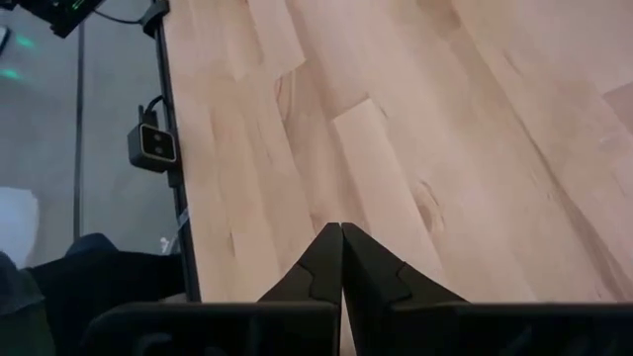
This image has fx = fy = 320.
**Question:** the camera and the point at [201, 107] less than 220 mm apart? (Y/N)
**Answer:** N.

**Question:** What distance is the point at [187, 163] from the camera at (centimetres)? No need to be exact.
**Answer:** 39 cm.

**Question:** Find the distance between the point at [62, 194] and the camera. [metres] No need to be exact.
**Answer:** 2.08 m.

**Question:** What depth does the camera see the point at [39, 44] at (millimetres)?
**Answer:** 2829 mm.

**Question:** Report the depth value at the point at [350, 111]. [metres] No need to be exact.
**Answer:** 0.30 m.

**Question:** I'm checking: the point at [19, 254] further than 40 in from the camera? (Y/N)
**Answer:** Y.

